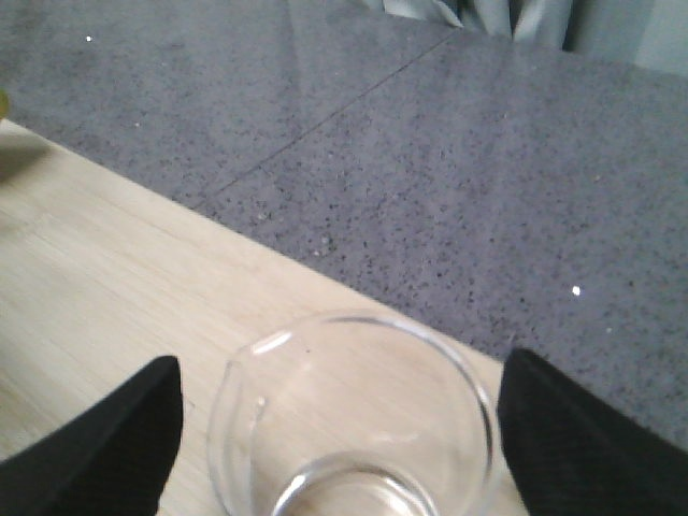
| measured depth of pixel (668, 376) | 7 in |
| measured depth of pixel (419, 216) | 10 in |
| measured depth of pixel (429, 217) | 10 in |
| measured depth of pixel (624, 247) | 10 in |
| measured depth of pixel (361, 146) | 12 in |
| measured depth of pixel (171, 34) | 18 in |
